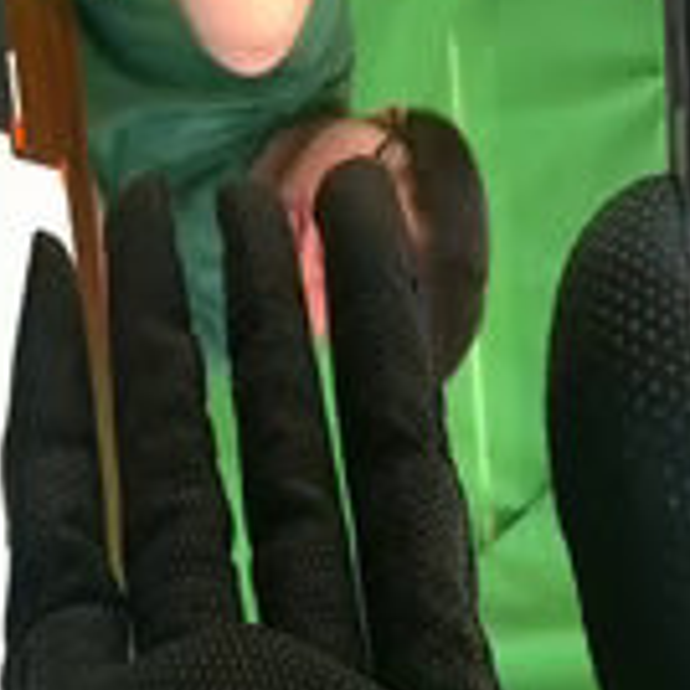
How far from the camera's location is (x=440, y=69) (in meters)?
1.417

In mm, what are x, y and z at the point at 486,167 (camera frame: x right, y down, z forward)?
(325, -235, 1444)

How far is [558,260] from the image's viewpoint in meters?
1.474

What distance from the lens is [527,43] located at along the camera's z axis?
4.673ft

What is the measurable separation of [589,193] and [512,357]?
27.6 cm

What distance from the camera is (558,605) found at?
154.0 cm

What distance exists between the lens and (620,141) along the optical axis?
1.466 meters

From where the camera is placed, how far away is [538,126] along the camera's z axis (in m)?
1.445

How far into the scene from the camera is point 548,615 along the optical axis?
5.054ft

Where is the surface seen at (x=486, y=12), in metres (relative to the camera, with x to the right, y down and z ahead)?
(0.317, -0.429, 1.411)

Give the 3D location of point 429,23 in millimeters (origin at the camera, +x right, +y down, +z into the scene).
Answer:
(189, -420, 1404)

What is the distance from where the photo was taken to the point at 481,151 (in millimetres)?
1440

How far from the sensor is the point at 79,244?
439 mm
